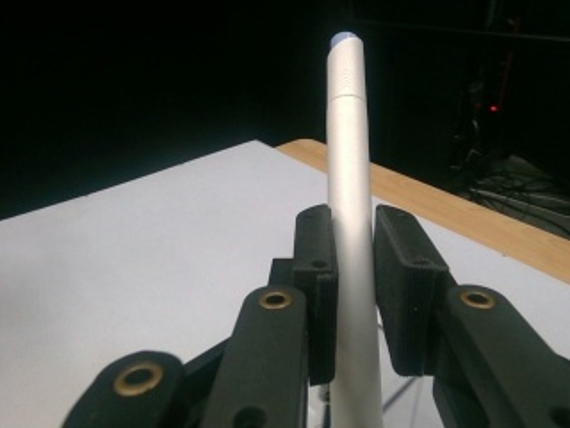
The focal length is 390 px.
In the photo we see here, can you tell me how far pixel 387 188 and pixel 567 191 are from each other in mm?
1749

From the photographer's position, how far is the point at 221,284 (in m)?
0.333

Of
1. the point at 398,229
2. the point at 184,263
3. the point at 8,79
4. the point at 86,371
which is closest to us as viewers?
the point at 398,229

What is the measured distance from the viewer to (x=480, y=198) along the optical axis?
1.764 meters

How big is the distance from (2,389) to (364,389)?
0.276m

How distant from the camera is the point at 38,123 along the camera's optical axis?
0.626 metres

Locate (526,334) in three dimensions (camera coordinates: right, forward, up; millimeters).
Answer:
(37, 56, -18)

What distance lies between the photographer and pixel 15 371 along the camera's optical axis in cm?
27.2

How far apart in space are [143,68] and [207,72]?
0.161m

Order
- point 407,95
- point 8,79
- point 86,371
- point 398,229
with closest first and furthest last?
point 398,229 → point 86,371 → point 8,79 → point 407,95

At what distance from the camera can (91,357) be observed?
0.910 ft

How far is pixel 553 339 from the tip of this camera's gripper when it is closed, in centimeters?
24.1

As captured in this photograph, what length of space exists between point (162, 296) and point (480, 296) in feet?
0.970

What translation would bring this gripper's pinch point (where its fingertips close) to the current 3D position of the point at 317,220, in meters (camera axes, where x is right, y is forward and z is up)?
(-0.008, -0.020, 0.005)

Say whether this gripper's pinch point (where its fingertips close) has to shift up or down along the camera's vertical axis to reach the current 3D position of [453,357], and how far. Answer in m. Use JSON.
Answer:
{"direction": "down", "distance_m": 0.018}

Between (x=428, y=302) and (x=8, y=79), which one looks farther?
(x=8, y=79)

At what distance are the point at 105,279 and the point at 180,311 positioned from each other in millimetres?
87

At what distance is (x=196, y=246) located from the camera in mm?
382

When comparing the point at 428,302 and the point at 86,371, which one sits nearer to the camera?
the point at 428,302

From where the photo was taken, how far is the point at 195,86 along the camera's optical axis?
0.850 m

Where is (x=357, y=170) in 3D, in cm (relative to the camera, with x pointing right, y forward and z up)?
(1.8, 9.4, 1.1)

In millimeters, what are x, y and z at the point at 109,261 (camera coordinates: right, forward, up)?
(-162, 370, -44)

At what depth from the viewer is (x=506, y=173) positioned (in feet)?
6.370

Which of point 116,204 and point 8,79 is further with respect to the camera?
point 8,79

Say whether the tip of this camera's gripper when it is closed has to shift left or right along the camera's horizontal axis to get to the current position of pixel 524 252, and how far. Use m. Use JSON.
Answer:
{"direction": "right", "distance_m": 0.223}

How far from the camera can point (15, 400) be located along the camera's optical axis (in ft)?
0.831
